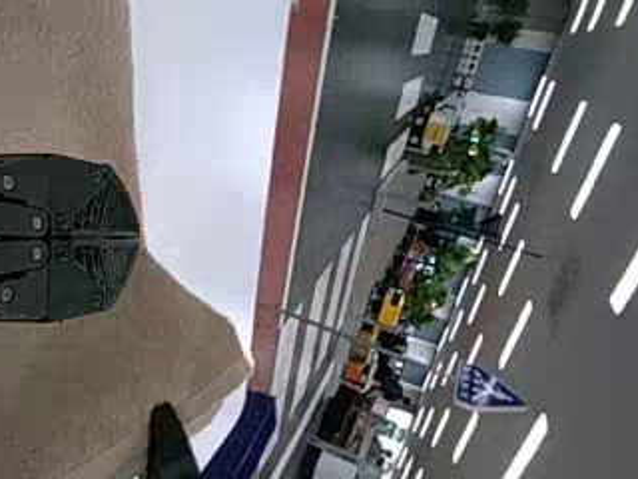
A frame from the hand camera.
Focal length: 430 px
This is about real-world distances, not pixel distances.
Q: If I drew a straight line from the spot at (292, 290) to the spot at (345, 420), how long would it be? Roughly is fine.
A: Around 6.1 meters.
Q: If I drew a straight line from the spot at (292, 336) to the spot at (327, 274), how long would it be? Roughly is fine.
A: Around 1.0 meters.
Q: If I drew a straight line from the spot at (603, 298) to the spot at (515, 396), how long would it be? Roughly is fine.
A: Around 1.8 meters.
Q: Is the spot at (515, 396) nearer the camera than the spot at (603, 298) is? Answer yes or no.
A: Yes.
Q: Which is closer to where the photo was taken from, the spot at (292, 290) or the spot at (327, 274)?
A: The spot at (292, 290).
Q: What's the front-to-back distance from the spot at (292, 336) to the spot at (345, 420), relative to the camera? Roughly is fine.
A: Around 4.6 meters.
Q: How far does the spot at (6, 44) lie from the point of view of this shot? Roughly is fine.
A: Around 0.2 meters.
